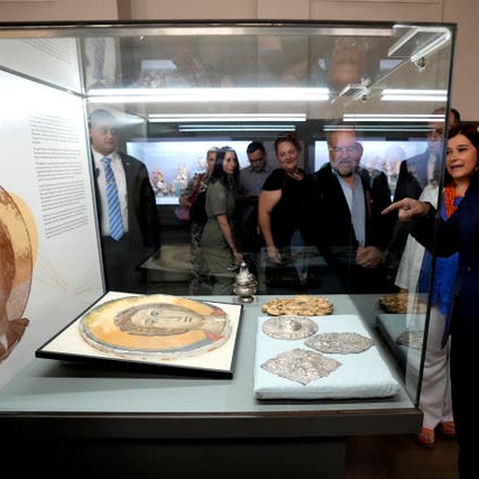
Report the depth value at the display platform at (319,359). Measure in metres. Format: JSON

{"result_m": 1.36}

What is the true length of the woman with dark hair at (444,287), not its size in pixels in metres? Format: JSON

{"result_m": 1.42}

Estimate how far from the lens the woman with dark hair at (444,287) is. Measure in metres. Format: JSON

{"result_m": 1.79}

